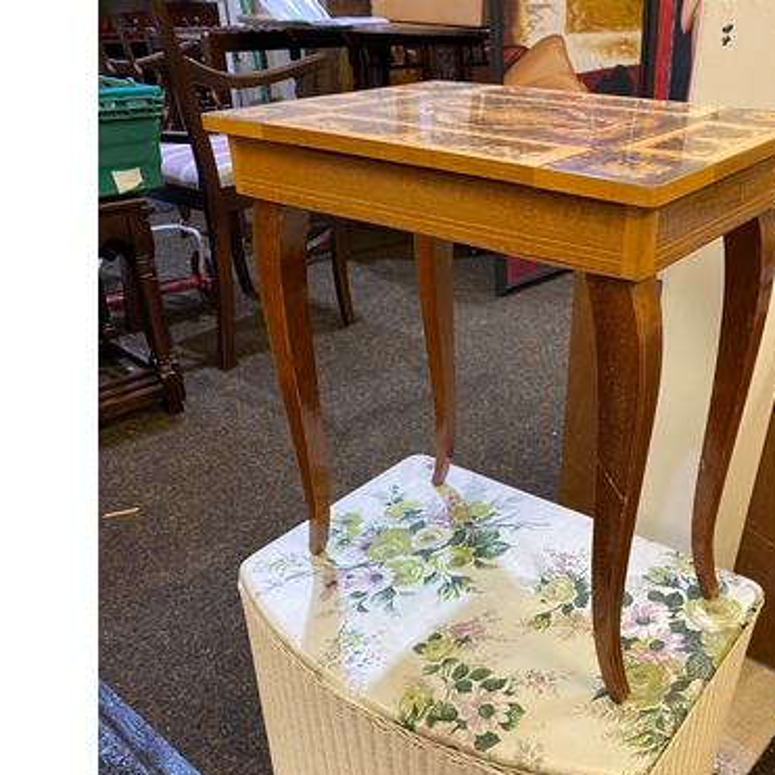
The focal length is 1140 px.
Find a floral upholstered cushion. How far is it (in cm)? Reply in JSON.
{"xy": [496, 623], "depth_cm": 105.6}
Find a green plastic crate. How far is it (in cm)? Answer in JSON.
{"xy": [128, 136], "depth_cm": 187.0}
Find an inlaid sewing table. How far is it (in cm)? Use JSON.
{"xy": [548, 216], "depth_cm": 80.5}
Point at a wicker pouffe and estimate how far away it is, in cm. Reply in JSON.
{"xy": [487, 719], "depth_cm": 95.2}
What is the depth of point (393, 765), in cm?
99.7
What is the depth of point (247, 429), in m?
2.074
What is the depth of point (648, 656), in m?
1.031
